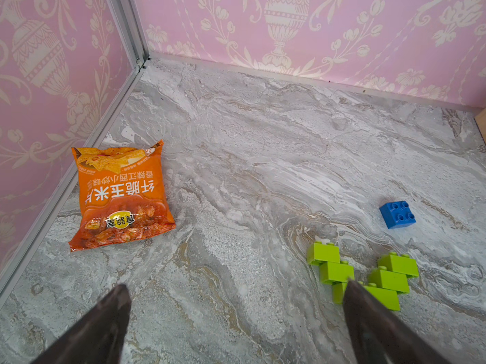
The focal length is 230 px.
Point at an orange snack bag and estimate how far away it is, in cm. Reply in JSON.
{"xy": [125, 211], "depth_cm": 29.7}
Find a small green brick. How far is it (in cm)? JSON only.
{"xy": [391, 281], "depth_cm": 27.6}
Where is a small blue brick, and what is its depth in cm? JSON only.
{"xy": [396, 212], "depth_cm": 33.4}
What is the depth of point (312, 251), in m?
0.30
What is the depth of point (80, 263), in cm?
29.8
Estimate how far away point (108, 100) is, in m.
0.49
